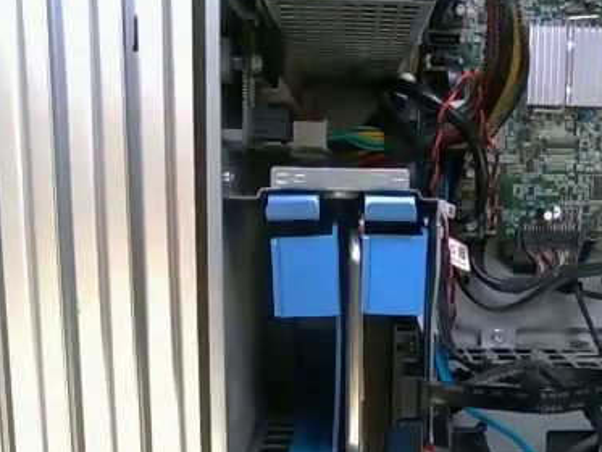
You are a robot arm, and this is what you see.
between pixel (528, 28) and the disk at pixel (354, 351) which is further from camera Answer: pixel (528, 28)
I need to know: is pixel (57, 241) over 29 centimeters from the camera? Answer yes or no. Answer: yes
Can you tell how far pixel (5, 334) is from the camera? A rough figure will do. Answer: 37 centimeters
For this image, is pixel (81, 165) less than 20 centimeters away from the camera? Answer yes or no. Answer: no
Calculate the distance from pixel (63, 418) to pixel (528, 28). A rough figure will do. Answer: 33 centimeters
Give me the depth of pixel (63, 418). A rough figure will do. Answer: 37 centimeters
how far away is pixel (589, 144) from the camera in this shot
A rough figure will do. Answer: 33 centimeters
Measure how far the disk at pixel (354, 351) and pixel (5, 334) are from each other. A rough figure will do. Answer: 24 centimeters
